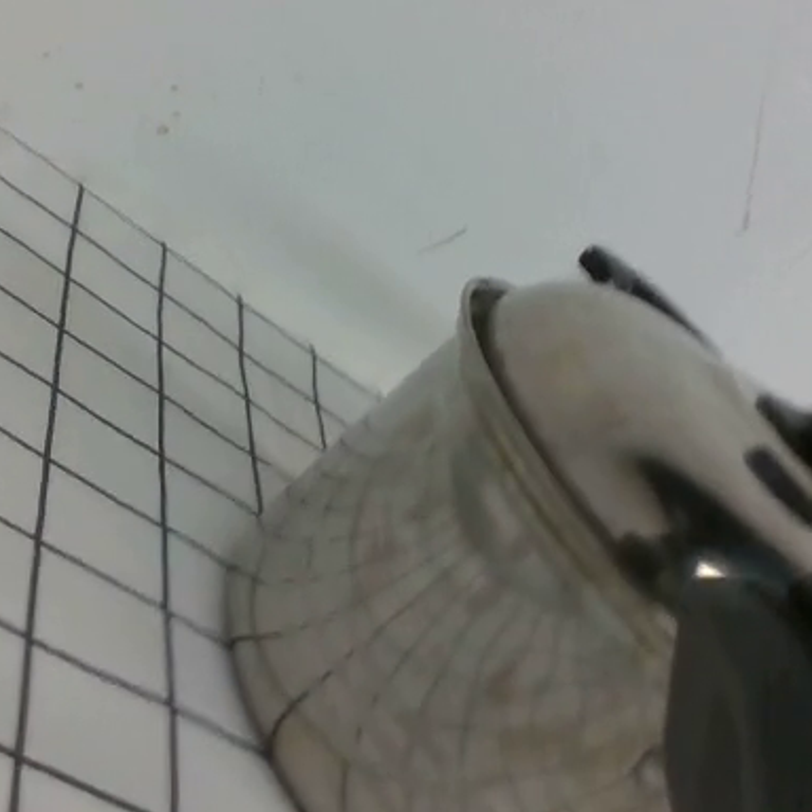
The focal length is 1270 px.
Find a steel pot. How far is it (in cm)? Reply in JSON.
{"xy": [451, 626], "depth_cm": 36.9}
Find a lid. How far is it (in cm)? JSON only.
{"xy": [692, 468], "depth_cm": 35.6}
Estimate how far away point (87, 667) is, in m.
0.366
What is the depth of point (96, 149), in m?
0.616
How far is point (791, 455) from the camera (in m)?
0.389
